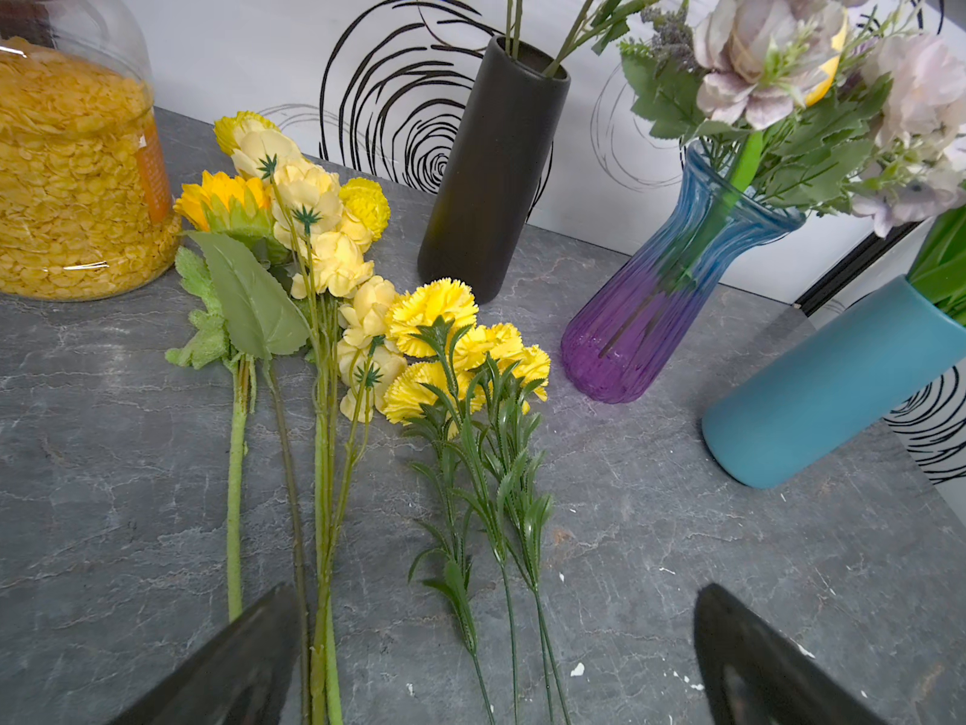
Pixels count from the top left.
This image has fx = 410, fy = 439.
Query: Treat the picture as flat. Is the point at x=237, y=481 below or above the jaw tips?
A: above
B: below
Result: A
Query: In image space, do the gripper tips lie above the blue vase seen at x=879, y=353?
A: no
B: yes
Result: A
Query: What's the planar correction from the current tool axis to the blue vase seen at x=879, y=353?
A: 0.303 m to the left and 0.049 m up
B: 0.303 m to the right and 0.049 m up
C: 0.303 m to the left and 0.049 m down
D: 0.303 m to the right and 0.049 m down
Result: D
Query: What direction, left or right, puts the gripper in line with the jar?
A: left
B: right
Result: A
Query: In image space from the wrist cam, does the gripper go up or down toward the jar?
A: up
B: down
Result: A
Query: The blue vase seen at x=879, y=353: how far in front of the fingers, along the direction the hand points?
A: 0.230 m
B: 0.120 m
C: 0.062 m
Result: A
